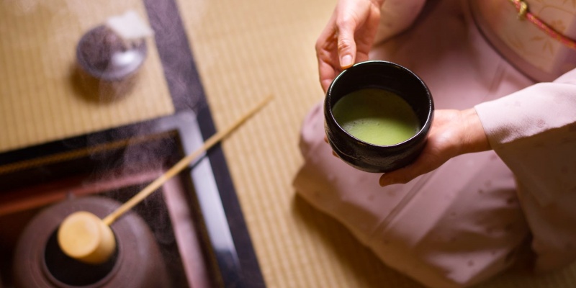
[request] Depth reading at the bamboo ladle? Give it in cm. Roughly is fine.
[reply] 96 centimeters.
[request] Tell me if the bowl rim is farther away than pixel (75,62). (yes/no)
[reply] No.
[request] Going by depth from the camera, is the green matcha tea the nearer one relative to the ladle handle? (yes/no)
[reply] Yes.
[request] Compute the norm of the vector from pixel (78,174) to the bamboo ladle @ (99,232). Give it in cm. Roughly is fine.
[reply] 17 centimeters.
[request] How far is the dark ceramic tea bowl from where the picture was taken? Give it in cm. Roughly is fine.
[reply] 86 centimeters.
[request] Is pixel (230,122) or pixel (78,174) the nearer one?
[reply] Pixel (78,174).
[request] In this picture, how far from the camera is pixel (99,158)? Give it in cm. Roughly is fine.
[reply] 113 centimeters.
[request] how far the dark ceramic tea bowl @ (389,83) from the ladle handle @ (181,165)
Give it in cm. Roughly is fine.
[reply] 43 centimeters.
